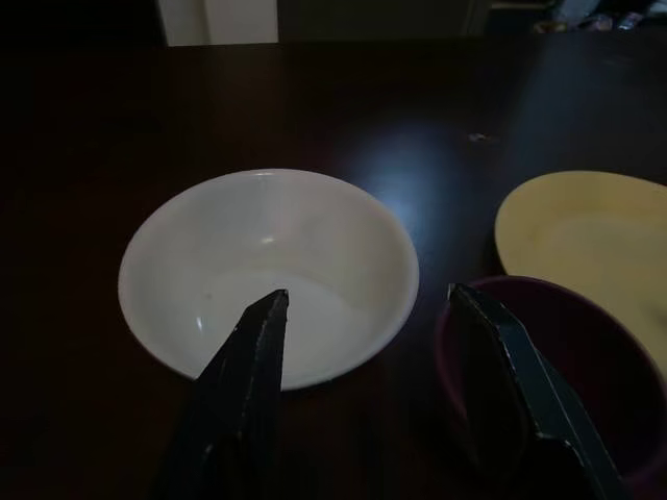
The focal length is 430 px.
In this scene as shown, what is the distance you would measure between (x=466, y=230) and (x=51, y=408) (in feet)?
0.897

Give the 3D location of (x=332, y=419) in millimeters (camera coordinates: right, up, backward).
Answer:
(-2, -85, -212)

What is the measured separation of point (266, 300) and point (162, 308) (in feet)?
0.460

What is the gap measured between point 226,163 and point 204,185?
94mm

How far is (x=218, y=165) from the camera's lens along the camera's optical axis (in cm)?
34.8

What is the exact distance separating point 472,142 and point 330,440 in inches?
12.30

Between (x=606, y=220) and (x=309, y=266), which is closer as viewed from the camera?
(x=309, y=266)

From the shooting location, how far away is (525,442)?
0.068m

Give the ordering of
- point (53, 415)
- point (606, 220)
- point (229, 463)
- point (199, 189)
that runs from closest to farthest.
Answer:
point (229, 463)
point (53, 415)
point (199, 189)
point (606, 220)

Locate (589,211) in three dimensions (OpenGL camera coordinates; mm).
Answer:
(203, 30, -343)

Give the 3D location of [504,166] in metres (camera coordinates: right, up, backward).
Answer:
(0.152, 0.075, -0.386)

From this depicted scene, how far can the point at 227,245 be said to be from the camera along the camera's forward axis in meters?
0.260

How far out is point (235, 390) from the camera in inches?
2.84

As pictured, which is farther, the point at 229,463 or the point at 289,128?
the point at 289,128

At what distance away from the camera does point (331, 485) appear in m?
0.191

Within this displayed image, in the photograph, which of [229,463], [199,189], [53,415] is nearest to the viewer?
[229,463]

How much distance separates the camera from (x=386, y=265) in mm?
257

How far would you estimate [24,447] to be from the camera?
18.9 centimetres

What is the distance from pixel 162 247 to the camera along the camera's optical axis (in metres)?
0.235

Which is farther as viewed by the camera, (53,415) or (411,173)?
(411,173)

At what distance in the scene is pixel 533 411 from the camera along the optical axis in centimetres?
6.7

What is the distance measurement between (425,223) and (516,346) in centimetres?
24.5

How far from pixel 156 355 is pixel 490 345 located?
14.8 centimetres
